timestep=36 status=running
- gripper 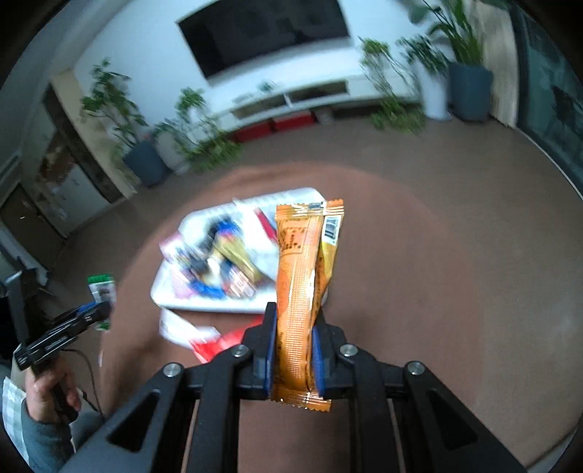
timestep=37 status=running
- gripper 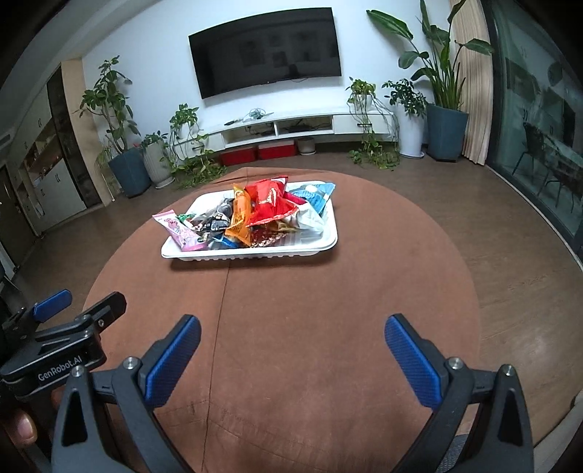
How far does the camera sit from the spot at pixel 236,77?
156 centimetres from the camera.
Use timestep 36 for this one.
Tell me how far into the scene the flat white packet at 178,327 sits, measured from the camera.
Estimated at 29 centimetres.
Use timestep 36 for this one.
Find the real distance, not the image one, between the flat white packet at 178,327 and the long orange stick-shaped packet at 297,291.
The distance is about 27 centimetres.
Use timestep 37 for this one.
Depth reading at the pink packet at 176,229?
Depth: 32 centimetres.
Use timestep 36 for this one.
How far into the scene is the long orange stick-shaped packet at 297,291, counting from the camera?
I'd say 10 centimetres.
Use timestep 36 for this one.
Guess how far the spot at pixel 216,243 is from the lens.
The depth is 32 centimetres.
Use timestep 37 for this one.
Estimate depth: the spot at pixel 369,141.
Roughly 172 centimetres from the viewpoint.
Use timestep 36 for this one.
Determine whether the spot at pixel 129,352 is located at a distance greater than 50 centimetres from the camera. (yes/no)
no
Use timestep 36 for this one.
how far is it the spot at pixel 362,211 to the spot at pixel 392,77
The distance is about 174 centimetres.
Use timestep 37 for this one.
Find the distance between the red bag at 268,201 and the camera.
Roughly 31 centimetres.
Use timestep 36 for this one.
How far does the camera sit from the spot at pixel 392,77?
Its depth is about 122 centimetres.
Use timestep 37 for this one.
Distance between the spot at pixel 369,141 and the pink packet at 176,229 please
Roughly 190 centimetres.
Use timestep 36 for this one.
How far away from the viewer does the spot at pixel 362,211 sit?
Estimated at 33 centimetres.
